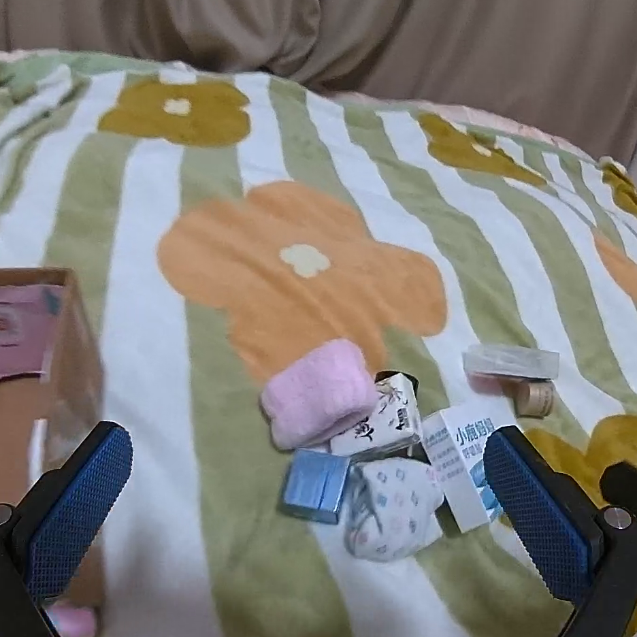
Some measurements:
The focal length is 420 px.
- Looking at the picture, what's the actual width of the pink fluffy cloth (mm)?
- 73 mm
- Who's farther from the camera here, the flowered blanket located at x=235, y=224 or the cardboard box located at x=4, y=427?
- the flowered blanket
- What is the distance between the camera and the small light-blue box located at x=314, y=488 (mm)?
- 234 mm
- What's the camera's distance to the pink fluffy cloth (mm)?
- 258 mm
